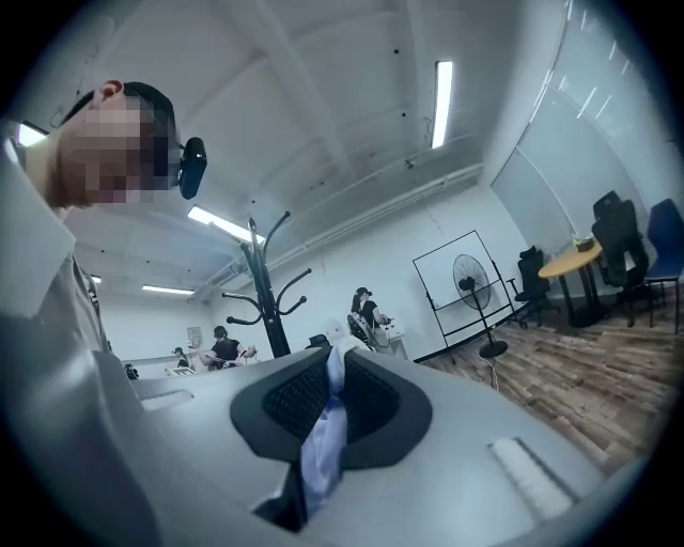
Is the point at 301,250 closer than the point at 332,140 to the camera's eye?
No

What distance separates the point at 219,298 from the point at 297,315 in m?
3.07

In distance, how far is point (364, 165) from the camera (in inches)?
111.78

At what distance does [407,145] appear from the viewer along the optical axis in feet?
8.41

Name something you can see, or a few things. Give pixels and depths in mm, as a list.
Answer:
- black coat stand [267, 281]: 517 mm

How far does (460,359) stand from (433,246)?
76.56 inches

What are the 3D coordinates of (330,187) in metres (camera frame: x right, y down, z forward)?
(-0.174, -1.670, 3.088)

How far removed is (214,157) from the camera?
1643 millimetres

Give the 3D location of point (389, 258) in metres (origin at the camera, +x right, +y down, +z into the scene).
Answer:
(0.946, -0.219, 2.976)

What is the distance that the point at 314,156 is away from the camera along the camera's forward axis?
7.695 feet

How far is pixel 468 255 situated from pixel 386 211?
1.50m

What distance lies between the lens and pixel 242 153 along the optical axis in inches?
71.12

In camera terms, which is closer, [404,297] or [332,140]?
[332,140]

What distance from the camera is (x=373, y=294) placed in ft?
9.68

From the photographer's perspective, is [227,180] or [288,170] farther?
[288,170]

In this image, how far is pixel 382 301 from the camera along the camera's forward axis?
286.9 cm

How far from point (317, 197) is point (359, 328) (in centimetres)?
265.8

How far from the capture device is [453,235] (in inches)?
102.61
